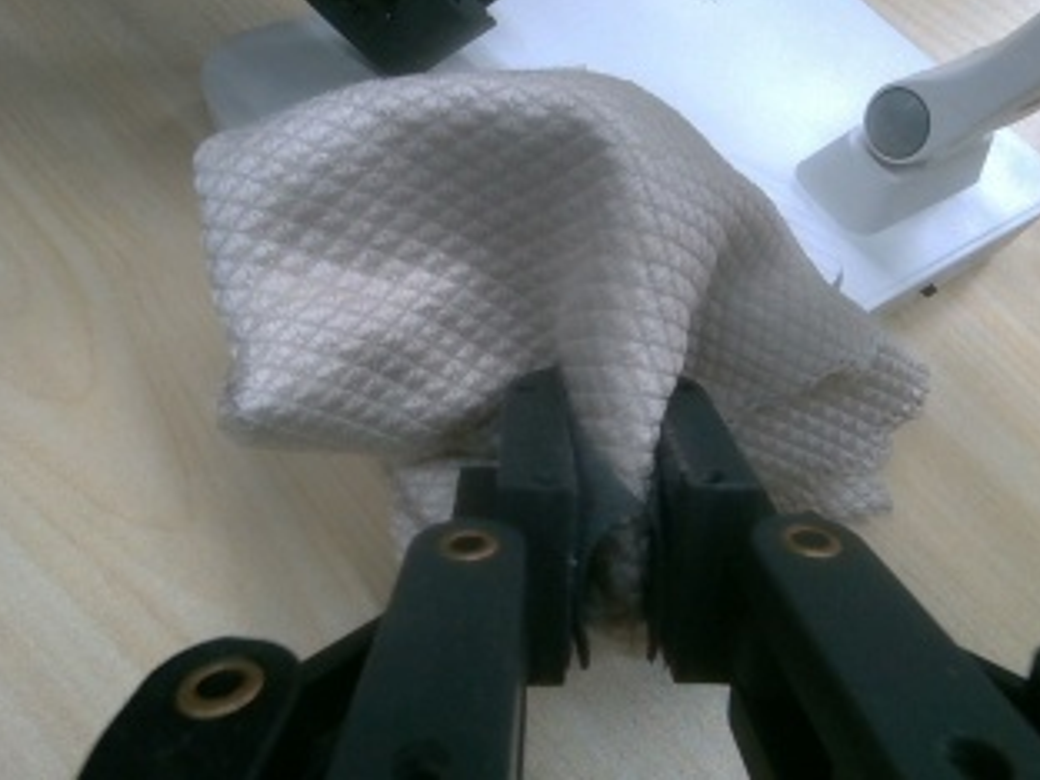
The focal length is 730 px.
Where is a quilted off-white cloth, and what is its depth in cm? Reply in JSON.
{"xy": [495, 231], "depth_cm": 8.3}
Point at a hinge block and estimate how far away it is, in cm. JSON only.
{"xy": [915, 138], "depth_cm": 13.3}
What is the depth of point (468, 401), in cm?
9.0
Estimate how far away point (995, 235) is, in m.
0.162
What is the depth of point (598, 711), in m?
0.120
